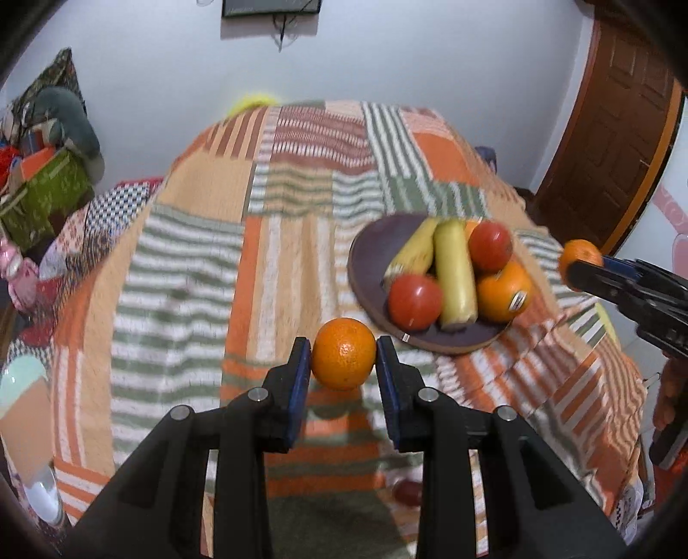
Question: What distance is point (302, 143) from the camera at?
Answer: 0.383 meters.

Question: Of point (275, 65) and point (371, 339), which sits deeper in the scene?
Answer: Point (275, 65).

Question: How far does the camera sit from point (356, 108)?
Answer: 0.503 meters.

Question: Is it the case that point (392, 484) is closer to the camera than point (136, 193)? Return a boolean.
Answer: True

